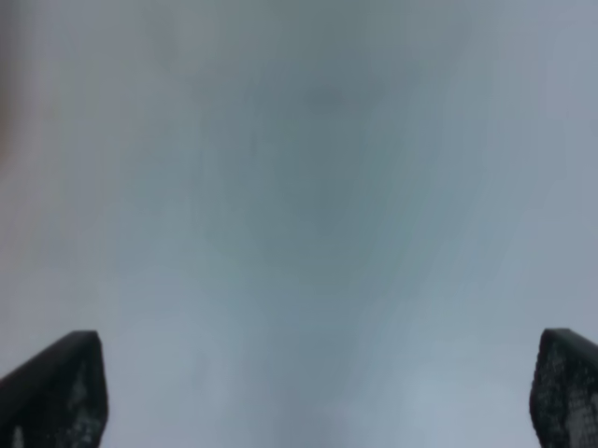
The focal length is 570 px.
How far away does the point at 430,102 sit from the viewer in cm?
33.4

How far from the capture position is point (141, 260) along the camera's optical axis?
0.350 metres

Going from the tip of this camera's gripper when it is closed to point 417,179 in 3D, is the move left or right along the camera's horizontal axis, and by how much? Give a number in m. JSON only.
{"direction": "right", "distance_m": 0.067}

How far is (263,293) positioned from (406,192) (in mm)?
107

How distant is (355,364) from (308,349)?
0.031 metres

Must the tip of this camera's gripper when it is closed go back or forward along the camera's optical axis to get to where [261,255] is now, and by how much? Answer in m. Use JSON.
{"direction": "forward", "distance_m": 0.228}

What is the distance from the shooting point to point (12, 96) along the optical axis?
0.337 meters

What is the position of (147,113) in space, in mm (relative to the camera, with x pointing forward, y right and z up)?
(337, -91, 66)

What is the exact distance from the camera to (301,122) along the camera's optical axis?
337 millimetres

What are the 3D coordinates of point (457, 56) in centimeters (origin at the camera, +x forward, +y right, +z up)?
(33.1, 9.0, 9.7)

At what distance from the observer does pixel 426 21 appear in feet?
1.079

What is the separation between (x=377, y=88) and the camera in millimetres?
333

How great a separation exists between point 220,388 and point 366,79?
0.690 feet

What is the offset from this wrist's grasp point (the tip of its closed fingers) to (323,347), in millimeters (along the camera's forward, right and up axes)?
(236, 12, -47)

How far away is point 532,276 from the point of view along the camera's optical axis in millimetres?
347

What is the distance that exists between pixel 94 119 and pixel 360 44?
16.1cm

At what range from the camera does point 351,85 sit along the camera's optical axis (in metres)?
0.333

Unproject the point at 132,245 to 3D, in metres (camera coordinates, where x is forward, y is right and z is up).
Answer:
(0.348, -0.103, -0.012)

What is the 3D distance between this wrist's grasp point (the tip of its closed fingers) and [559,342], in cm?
5.1

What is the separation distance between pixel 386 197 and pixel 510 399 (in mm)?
149

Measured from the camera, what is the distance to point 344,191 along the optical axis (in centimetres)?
34.2

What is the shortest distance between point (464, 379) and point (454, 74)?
0.610 feet
